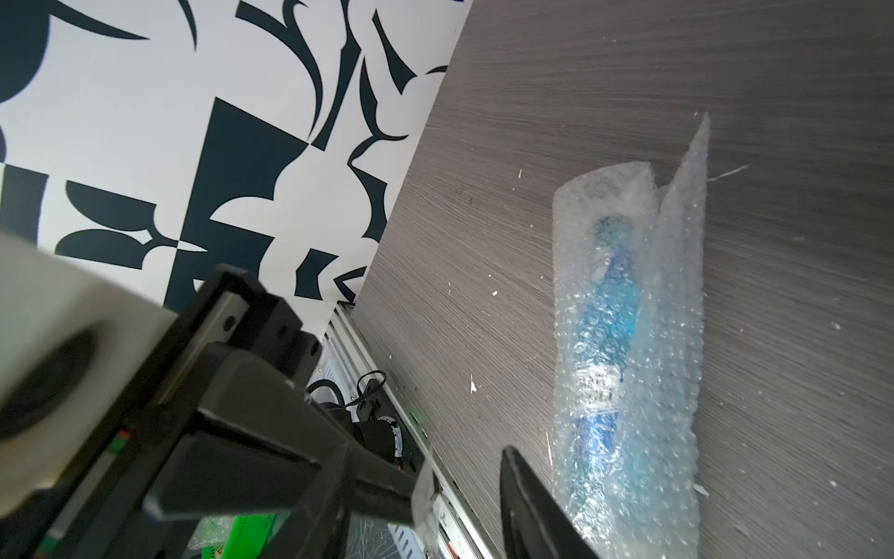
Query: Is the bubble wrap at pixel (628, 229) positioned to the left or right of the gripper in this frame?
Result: right
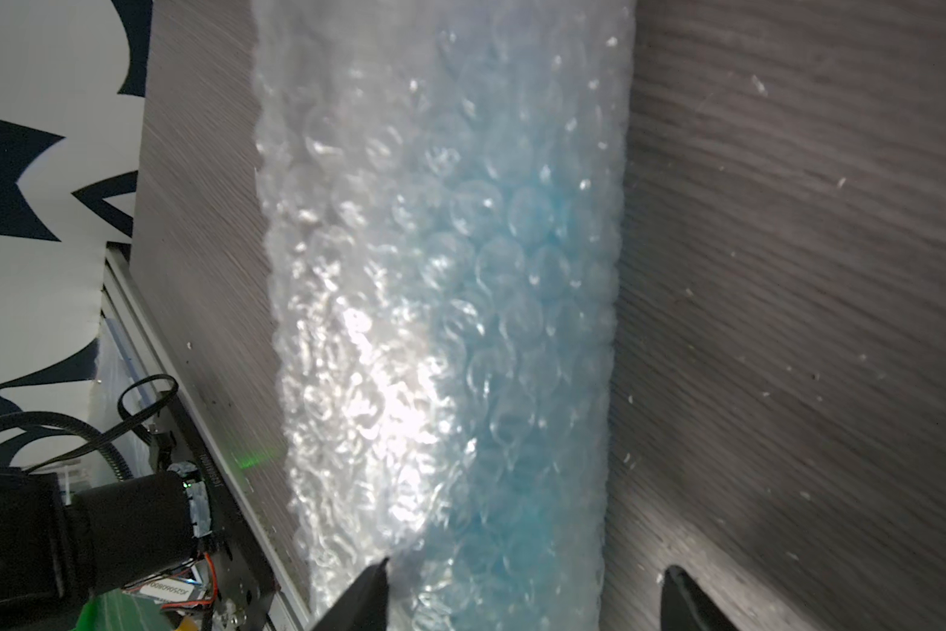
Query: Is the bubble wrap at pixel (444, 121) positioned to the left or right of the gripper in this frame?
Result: left
